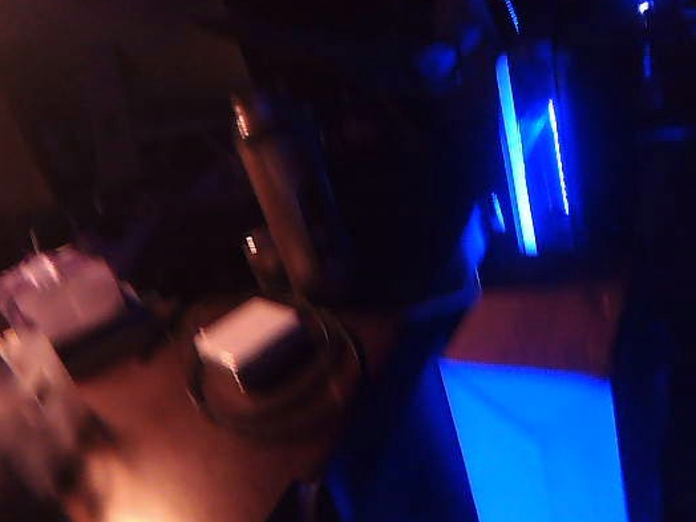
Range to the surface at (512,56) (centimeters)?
69.2 cm
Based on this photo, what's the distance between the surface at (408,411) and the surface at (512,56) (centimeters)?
42.6 cm
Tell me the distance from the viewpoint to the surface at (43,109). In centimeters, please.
99.6 cm
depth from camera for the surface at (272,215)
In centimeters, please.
58.4 cm
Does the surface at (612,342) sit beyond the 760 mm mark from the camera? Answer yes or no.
no
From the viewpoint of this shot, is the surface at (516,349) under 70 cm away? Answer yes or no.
yes
